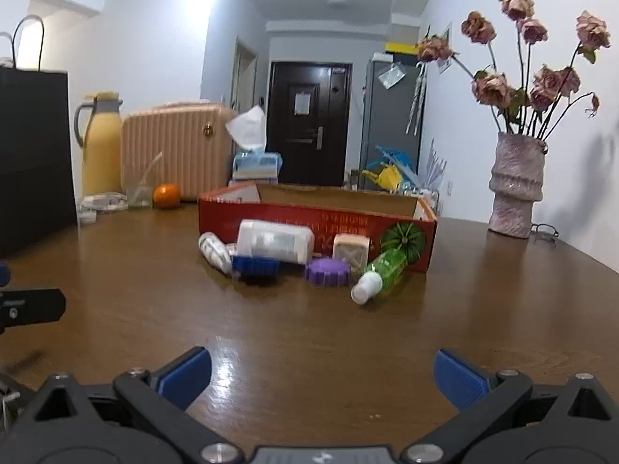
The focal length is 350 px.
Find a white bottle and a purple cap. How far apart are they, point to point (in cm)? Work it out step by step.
White bottle: pixel (275, 240), depth ≈ 39.2 cm
Purple cap: pixel (329, 271), depth ≈ 38.2 cm
Offset across the image ≈ 7.0 cm
Depth offset = 39.2 - 38.2 = 1.0 cm
Total distance = √(offset across the image² + depth offset²) = √(7.0² + 1.0²) = 7.1 cm
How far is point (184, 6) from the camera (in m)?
2.33
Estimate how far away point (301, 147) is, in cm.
483.4
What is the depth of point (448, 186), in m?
2.08
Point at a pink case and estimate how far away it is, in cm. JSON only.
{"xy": [177, 150], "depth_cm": 74.3}
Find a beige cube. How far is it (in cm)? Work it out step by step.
Pixel: (351, 250)
Edge pixels: (332, 250), (368, 255)
Size in pixels = √((368 - 332)² + (255 - 250)²) = 36 px
Physical size ≈ 4.3 cm
Distance = focal length · physical size / size in pixels = 350 · 4.3 / 36 = 41.8 cm
